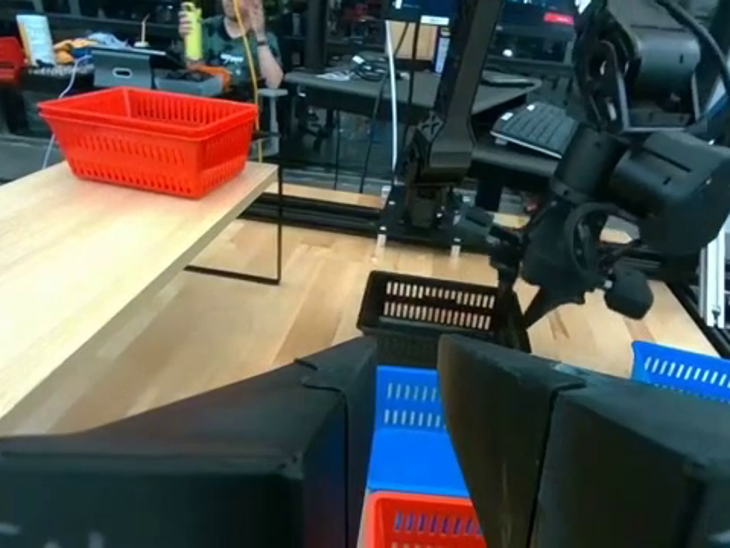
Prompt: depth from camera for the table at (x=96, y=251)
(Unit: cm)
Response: 33.5 cm, roughly.

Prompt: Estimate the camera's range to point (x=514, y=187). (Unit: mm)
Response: It's roughly 1045 mm from the lens.

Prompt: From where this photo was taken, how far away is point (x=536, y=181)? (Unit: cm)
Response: Estimated at 101.1 cm.

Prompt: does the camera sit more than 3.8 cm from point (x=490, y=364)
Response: Yes.

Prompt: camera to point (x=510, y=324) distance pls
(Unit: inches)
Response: About 19.5 in.

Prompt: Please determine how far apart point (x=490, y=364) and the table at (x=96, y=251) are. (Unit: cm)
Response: About 33.0 cm, straight-line.

